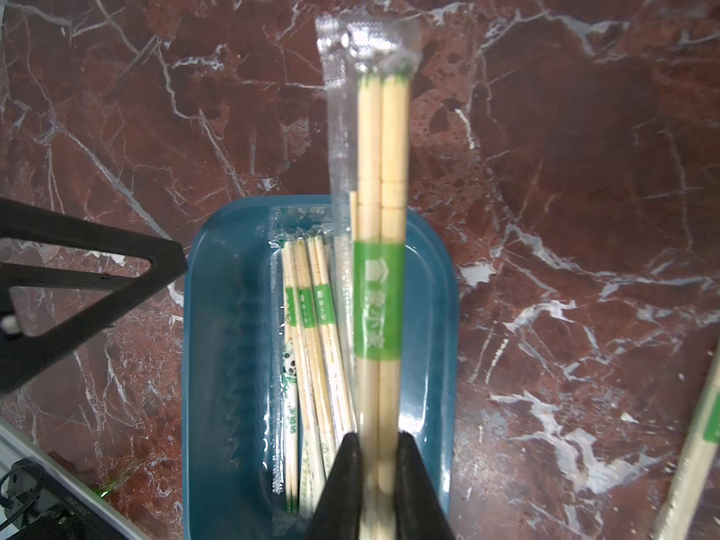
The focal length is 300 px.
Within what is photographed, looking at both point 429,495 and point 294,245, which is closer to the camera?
point 429,495

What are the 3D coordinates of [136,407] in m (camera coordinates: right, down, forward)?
(-0.218, 0.126, 0.310)

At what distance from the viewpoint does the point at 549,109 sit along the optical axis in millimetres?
182

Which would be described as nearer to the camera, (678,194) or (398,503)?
(398,503)

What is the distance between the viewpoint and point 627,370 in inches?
6.79

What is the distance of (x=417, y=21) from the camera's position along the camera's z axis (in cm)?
20.7

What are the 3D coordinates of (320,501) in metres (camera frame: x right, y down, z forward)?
(-0.009, 0.049, 0.069)

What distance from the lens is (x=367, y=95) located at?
2.71 inches

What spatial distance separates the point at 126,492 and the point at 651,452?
0.45 meters

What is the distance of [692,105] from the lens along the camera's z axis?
6.26 inches

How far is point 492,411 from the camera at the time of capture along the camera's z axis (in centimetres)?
19.9

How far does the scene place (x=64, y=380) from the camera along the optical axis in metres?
0.34

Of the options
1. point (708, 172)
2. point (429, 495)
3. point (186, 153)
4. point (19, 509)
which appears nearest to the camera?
point (429, 495)

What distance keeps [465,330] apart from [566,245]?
3.15 inches

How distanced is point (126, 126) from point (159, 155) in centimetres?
5.0

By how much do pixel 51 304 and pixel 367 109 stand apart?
43.7 cm

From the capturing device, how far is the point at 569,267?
181mm

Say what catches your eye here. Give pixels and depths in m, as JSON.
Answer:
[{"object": "storage box", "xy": [196, 351], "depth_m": 0.205}]
